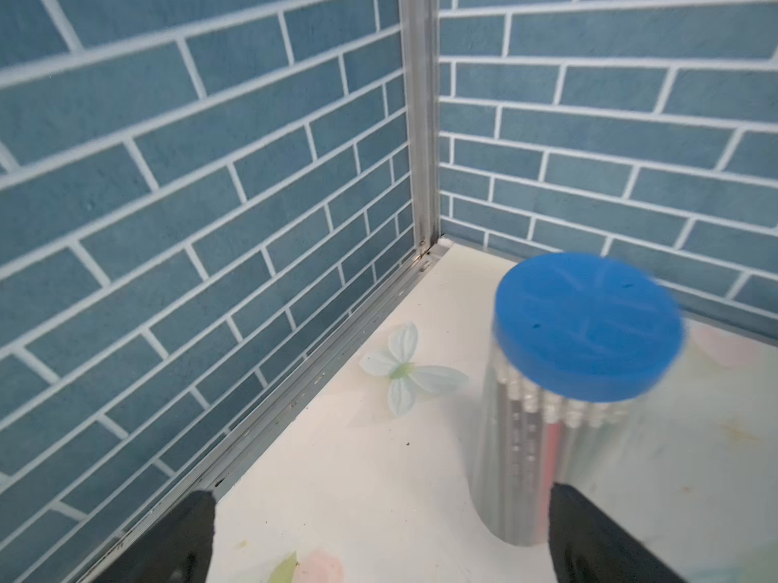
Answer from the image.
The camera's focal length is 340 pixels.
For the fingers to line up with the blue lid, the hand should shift 0.09m to the right.
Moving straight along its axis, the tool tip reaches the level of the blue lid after 0.06m.
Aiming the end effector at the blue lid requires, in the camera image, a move up.
